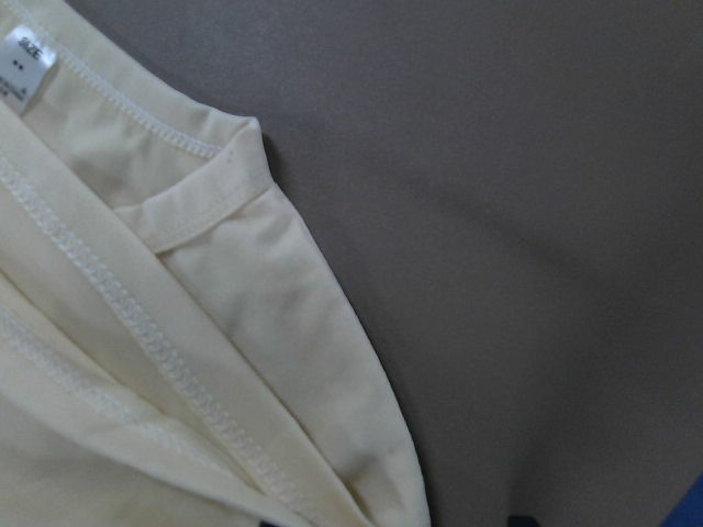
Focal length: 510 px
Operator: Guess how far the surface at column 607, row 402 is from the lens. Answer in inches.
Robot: 5.7
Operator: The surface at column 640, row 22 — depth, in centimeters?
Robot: 15.2
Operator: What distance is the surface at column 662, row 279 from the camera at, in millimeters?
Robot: 146
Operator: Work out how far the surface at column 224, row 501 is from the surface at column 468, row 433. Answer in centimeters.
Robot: 7.4
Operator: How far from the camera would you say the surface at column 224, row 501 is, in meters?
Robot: 0.149
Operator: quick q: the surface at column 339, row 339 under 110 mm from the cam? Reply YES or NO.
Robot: NO.
